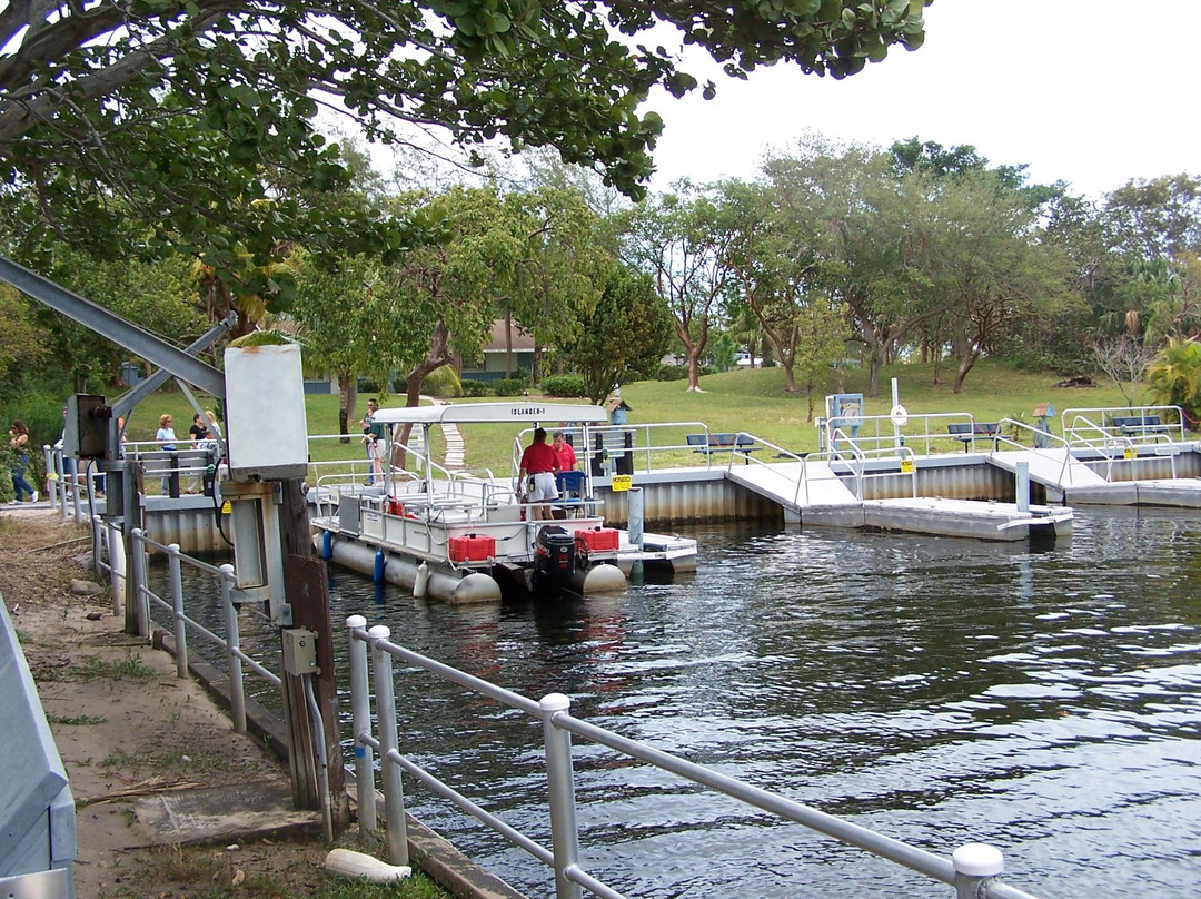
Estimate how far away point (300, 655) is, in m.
6.117
